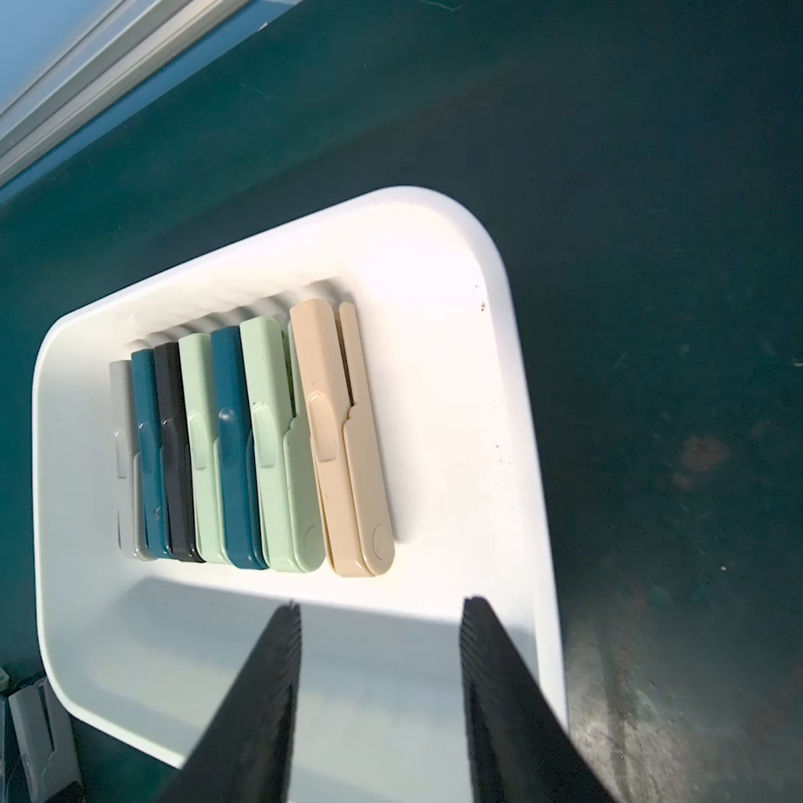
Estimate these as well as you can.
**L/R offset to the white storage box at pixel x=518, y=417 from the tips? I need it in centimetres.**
right by 5.0

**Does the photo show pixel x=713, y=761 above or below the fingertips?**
below

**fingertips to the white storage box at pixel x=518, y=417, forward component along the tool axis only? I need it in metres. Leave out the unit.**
0.075

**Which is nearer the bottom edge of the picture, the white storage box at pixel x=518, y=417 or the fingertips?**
the fingertips

